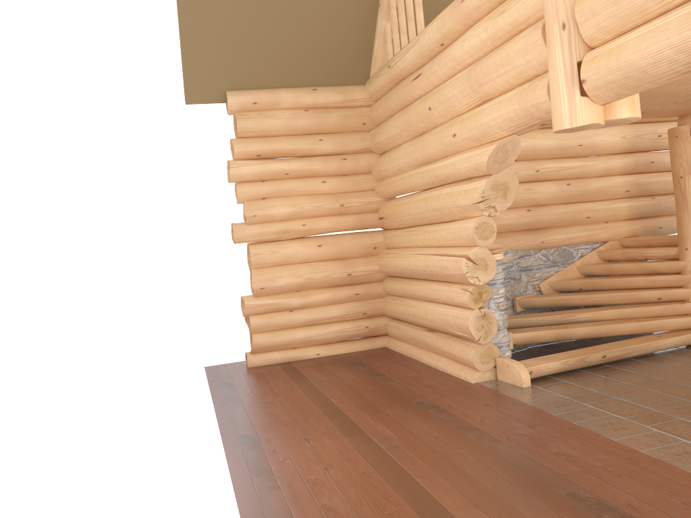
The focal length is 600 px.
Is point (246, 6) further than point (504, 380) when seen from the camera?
Yes

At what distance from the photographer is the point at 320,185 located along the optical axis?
9763 mm

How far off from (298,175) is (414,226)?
6.88 feet

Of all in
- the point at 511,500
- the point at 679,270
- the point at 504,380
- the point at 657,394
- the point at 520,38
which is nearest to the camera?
the point at 511,500

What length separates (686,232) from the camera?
7.97m

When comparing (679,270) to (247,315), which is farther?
(247,315)

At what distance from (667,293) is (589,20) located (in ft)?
15.6

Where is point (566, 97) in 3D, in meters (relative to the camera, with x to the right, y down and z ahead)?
(1.81, -1.32, 4.90)

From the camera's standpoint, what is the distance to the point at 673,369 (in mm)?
6874

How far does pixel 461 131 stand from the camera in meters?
6.82

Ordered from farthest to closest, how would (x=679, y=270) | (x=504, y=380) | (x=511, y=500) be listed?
1. (x=679, y=270)
2. (x=504, y=380)
3. (x=511, y=500)

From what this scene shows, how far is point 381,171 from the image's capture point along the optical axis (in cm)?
955

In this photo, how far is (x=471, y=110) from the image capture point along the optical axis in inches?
271

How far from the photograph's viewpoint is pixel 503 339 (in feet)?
23.9

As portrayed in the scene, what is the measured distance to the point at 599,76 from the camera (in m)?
4.60

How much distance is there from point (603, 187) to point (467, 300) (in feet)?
11.4

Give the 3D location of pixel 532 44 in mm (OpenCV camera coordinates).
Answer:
(1673, -1921, 5367)

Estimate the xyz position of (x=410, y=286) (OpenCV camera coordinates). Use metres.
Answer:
(0.97, 0.42, 8.88)

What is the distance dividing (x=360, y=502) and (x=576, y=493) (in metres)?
1.48

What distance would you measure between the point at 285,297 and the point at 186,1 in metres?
4.59

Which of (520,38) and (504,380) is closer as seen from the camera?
(520,38)

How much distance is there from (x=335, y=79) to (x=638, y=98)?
563cm

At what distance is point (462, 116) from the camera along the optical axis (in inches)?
271
